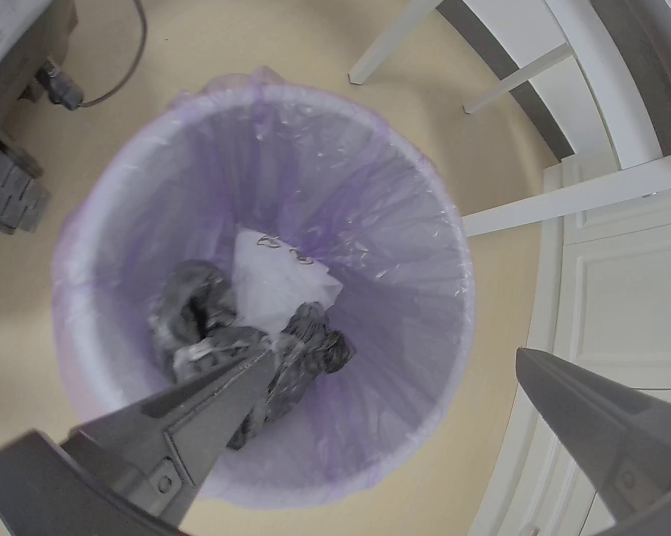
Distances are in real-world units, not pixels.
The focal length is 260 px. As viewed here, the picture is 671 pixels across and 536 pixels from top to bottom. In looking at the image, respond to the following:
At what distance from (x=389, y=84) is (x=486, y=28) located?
56.7 cm

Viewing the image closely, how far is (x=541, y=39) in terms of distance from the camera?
0.492 m

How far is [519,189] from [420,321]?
2.596 feet

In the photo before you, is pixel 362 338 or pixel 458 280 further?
pixel 362 338

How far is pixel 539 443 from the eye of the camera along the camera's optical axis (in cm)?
44.4

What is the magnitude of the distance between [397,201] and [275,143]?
0.323 feet

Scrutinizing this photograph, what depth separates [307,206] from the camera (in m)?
0.221

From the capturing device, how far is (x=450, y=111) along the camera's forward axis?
22.30 inches

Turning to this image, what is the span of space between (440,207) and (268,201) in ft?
0.450

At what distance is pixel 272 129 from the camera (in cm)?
14.8

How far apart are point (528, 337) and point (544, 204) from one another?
0.586m

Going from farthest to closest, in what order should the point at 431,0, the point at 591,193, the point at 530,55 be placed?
the point at 530,55 > the point at 431,0 > the point at 591,193

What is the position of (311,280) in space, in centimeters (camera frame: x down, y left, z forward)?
(1.1, 2.0, 21.9)

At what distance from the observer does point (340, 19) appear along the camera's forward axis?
0.438 meters

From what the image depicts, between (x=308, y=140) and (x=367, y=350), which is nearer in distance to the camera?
(x=308, y=140)

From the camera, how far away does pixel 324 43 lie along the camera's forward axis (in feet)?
1.365

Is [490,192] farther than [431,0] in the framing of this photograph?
Yes

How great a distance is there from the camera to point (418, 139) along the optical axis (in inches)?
19.76

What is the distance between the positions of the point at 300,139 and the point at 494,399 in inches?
27.40

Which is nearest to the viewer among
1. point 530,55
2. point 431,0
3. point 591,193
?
point 591,193

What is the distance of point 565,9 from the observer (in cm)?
10.3

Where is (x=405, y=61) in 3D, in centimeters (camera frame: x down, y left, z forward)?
(-51.1, -15.6, 51.4)

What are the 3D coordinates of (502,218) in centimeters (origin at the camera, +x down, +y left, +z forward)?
(-4.9, -17.7, 23.9)
